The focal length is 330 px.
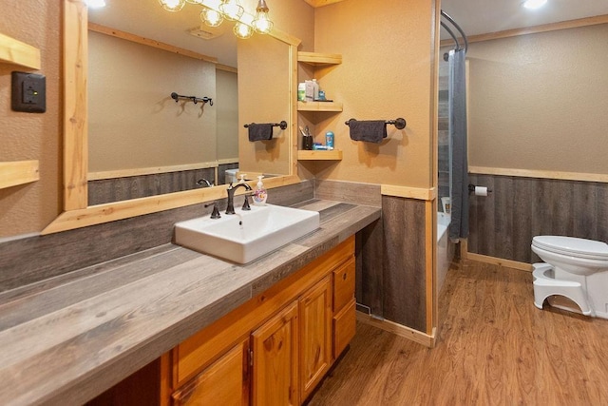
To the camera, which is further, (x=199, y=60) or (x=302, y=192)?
(x=302, y=192)

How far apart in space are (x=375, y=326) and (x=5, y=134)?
2.20 meters

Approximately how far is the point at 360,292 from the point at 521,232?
1.96 metres

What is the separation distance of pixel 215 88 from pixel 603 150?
126 inches

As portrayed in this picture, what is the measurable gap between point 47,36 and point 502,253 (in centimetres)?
381

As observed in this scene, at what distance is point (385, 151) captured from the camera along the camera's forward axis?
2.14 meters

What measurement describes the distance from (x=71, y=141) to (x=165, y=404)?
88 cm

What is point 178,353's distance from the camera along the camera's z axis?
901mm

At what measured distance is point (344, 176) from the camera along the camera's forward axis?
7.66 feet

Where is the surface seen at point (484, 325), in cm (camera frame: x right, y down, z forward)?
(128, 86, 234)

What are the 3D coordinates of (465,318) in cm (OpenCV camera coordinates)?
(119, 85, 245)

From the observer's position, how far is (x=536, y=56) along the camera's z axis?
3.01 m

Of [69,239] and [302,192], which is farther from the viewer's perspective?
[302,192]

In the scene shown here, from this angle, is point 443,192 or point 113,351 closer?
point 113,351

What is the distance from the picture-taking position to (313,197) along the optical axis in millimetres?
2447

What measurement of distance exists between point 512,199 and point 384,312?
6.40ft

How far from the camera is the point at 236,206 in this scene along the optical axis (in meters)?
1.81

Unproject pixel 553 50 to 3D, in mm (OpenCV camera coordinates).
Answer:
(2208, -1346, 2934)

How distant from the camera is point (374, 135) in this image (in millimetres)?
2080

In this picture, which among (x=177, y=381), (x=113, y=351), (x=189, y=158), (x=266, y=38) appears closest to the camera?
(x=113, y=351)

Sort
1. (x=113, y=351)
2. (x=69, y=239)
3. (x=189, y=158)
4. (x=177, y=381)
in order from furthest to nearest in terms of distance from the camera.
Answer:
(x=189, y=158) > (x=69, y=239) > (x=177, y=381) > (x=113, y=351)

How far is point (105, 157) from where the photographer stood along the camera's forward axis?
4.20ft

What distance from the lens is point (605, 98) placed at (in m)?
2.78
